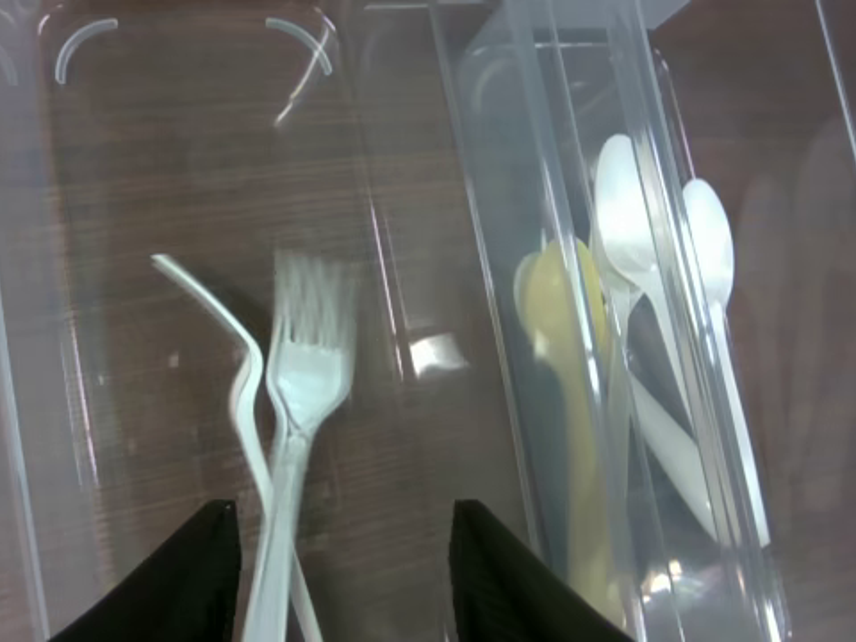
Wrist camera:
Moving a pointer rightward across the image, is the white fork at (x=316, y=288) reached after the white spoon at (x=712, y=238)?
no
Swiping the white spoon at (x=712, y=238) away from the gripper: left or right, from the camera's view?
right
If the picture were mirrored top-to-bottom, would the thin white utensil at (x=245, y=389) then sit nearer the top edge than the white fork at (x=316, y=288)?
yes
